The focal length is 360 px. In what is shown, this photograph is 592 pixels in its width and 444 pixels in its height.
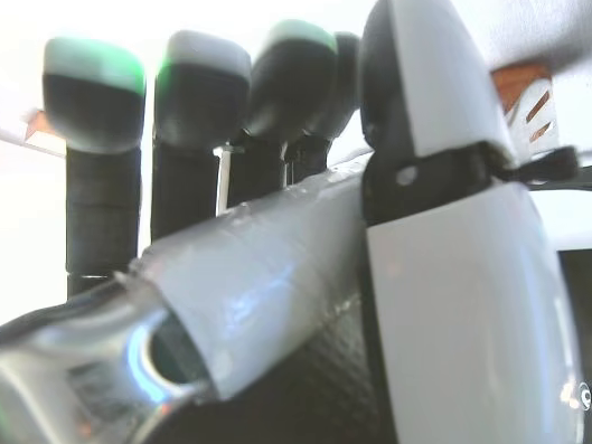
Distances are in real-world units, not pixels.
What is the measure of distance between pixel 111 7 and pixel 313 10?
0.09 metres

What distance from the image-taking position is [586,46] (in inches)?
6.15

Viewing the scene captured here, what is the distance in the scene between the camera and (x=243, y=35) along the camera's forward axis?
17.0 cm

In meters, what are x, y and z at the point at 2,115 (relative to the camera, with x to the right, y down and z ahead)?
(-0.191, -0.070, 0.234)

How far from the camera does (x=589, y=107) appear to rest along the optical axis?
0.20 m

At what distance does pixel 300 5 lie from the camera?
15.3cm

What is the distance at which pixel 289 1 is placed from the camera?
15.1cm

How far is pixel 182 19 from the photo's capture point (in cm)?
16.1

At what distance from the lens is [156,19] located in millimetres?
161

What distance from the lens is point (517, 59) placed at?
16.9 cm

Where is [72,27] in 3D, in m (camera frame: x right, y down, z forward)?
(-0.101, -0.088, 0.166)

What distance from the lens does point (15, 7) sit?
154mm

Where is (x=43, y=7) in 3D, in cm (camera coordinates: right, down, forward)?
(-10.7, -9.1, 15.5)
